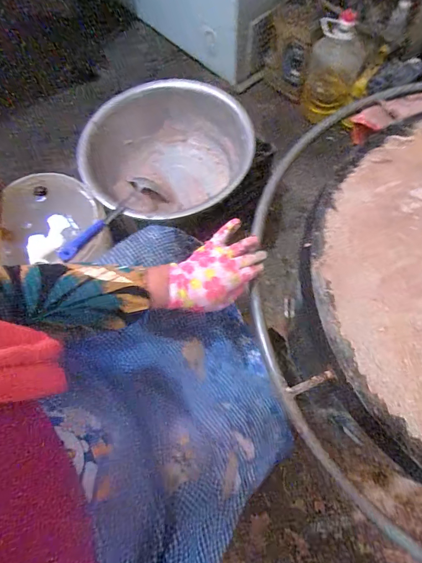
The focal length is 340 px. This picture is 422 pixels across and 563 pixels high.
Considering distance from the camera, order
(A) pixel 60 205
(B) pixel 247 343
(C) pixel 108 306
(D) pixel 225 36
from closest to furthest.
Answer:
1. (C) pixel 108 306
2. (B) pixel 247 343
3. (A) pixel 60 205
4. (D) pixel 225 36

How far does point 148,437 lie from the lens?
0.447 m

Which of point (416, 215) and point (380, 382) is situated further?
point (416, 215)

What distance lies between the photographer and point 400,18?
3.203ft

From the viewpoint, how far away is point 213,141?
3.134 feet

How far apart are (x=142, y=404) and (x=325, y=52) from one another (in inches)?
48.22

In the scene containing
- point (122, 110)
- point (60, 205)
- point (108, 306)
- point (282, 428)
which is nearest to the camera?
point (108, 306)

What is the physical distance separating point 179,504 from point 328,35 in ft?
4.198

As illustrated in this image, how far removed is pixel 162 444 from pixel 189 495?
72 millimetres

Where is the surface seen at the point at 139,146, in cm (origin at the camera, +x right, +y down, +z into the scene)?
(-19.8, -37.6, 93.8)

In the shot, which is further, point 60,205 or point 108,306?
point 60,205

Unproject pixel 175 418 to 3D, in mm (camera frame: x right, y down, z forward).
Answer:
(-53, 202, 495)

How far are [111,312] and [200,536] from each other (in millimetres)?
301

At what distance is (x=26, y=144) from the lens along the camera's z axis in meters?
0.732

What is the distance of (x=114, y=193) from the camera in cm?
84.8

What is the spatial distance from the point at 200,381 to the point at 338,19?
1.114 meters

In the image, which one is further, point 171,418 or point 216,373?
point 216,373

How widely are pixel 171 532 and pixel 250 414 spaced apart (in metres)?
0.205

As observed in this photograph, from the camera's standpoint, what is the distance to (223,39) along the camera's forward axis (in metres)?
1.241

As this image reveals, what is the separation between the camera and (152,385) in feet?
1.635

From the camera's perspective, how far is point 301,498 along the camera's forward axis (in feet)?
1.563

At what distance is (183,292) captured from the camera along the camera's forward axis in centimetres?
44.1

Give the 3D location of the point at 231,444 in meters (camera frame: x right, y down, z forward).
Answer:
(0.031, 0.246, 0.507)
